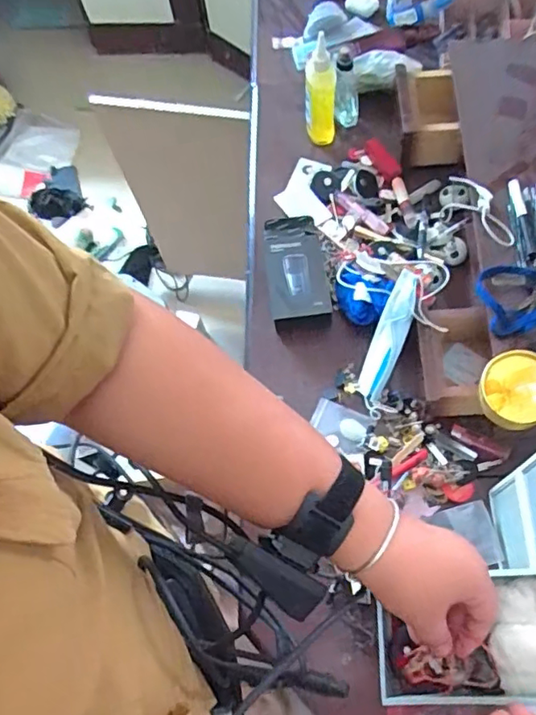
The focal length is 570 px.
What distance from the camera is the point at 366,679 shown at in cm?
60.4

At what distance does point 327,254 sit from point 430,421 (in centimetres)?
29.2

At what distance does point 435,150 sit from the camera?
84.7cm

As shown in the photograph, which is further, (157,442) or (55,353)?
(157,442)

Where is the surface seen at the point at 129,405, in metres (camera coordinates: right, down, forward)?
(-0.081, 0.029, 0.344)

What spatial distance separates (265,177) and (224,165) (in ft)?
1.62

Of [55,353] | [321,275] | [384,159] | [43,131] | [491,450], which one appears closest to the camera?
[55,353]

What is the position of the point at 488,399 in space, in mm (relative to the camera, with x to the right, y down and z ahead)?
(245, 47, 606)

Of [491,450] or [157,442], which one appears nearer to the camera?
[157,442]

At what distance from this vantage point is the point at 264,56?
105.8cm

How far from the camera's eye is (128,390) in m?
0.34

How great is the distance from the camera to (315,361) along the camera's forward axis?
775 millimetres

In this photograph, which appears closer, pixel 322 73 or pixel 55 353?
pixel 55 353

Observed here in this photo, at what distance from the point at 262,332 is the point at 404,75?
44.4 centimetres

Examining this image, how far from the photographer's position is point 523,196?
28.87 inches

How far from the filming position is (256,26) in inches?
43.89

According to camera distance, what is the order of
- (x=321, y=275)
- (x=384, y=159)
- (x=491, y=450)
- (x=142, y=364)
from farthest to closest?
(x=384, y=159), (x=321, y=275), (x=491, y=450), (x=142, y=364)

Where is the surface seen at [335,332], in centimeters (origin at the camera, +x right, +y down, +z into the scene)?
(9.6, -3.3, 79.4)

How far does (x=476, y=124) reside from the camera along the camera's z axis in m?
0.81

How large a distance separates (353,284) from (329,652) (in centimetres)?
46.9

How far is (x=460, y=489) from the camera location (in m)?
0.67

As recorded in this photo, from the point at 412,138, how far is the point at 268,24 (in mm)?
404

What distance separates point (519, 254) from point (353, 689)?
1.825ft
